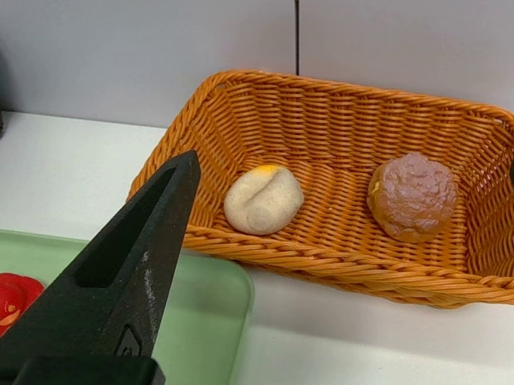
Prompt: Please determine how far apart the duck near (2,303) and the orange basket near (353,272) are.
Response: 243 millimeters

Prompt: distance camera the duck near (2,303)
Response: 281 millimeters

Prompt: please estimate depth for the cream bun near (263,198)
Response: 336 millimeters

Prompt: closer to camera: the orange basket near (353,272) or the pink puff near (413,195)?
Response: the orange basket

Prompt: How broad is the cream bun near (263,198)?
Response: 65 millimeters

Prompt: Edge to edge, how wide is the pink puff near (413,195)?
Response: 71 millimeters

